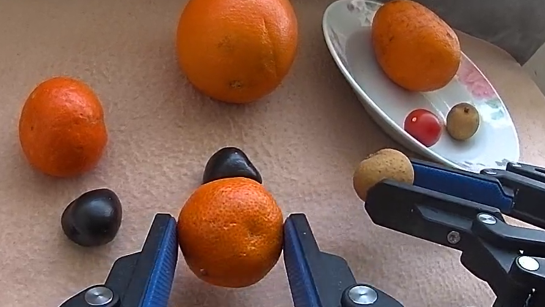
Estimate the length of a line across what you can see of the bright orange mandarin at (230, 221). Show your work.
Real span ≈ 3.5 cm
Endpoints: (230, 178), (230, 287)
Span in pixels = 287 - 178 = 109 px
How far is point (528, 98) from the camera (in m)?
0.366
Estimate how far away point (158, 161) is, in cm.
16.8
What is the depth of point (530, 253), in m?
0.085
